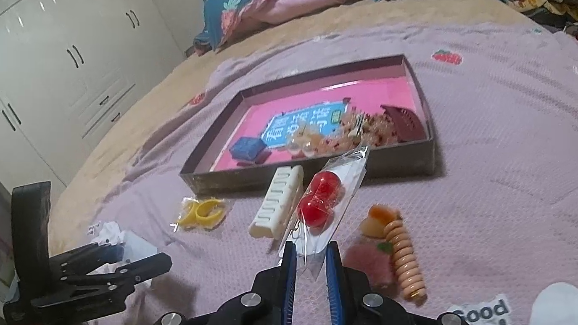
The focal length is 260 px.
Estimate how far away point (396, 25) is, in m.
0.565
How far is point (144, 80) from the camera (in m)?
2.035
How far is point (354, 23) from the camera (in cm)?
70.3
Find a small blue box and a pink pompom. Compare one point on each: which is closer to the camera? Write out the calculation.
Small blue box: pixel (248, 148), depth ≈ 31.6 cm
Pink pompom: pixel (365, 258), depth ≈ 18.1 cm
Depths: 18.1 < 31.6
Closer: pink pompom
